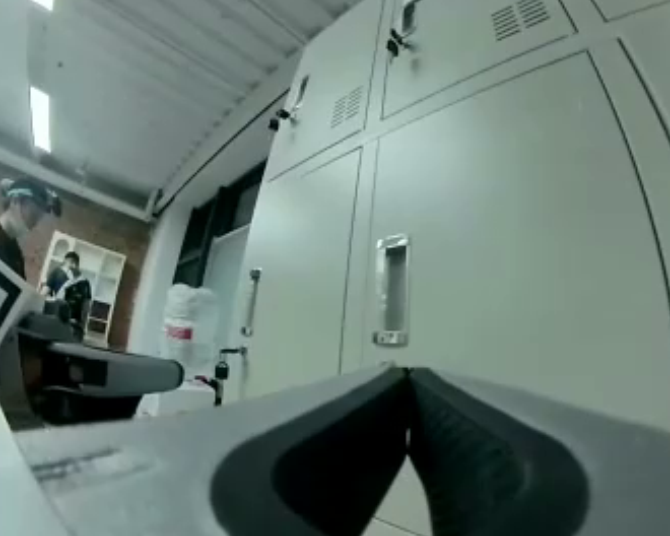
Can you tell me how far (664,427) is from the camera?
11.2cm

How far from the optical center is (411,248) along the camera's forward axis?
0.964 feet

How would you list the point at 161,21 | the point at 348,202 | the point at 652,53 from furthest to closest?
the point at 161,21 → the point at 348,202 → the point at 652,53

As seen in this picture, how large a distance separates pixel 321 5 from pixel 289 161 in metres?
1.637

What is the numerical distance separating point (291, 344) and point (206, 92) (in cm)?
272.4

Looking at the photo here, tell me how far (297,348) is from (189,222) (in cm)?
418.4

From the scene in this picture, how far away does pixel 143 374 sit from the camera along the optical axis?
240mm

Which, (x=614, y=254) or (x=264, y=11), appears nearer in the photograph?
(x=614, y=254)

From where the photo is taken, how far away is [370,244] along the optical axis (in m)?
0.339

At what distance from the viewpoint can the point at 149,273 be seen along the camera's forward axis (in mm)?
3882

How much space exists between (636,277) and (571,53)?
0.222m

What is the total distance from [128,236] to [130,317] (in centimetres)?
114.6

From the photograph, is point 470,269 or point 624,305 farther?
point 470,269

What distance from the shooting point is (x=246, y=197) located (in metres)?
3.198

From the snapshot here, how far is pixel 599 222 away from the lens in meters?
0.164

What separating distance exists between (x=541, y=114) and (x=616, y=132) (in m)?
0.071

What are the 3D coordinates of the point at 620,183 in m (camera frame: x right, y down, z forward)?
(0.201, -0.054, 0.154)

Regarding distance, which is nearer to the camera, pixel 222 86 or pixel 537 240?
pixel 537 240

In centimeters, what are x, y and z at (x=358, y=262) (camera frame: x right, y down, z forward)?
(2.6, -0.5, 34.7)

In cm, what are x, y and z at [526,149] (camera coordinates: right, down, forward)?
(16.3, -10.0, 21.6)

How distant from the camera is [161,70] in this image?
2130 mm

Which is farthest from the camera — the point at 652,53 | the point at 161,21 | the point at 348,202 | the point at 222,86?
the point at 222,86

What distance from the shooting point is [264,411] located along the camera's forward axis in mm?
81
